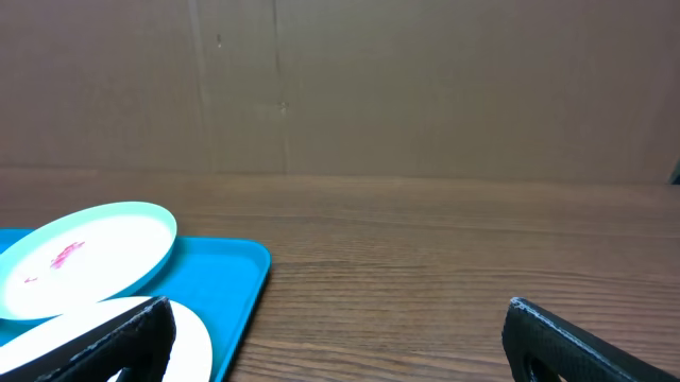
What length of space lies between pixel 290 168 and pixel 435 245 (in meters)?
0.313

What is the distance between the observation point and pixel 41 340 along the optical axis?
0.288 m

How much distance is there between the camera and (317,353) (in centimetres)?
29.4

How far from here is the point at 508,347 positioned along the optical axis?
9.2 cm

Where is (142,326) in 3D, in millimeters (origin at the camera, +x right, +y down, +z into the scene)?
(-46, 32, 81)

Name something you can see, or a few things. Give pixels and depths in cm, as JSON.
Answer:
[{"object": "teal tray", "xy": [230, 281], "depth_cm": 37.4}, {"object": "brown wall", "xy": [340, 86], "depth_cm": 56.5}, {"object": "light blue plate", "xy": [91, 255], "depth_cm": 40.2}]

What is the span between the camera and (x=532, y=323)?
0.081 meters

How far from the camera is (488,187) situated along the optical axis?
57.7cm

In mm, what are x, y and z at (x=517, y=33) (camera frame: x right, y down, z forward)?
(266, -230, 502)

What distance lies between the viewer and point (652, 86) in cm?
51.2

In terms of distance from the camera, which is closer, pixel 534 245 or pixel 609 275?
pixel 609 275

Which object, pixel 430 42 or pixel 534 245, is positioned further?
pixel 430 42

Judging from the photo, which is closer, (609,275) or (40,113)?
(609,275)

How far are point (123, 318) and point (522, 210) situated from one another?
1.756ft

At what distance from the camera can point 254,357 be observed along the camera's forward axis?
29.2cm

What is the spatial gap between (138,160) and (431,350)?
0.632 meters

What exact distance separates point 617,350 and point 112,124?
0.764m

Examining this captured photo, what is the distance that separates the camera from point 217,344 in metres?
0.300
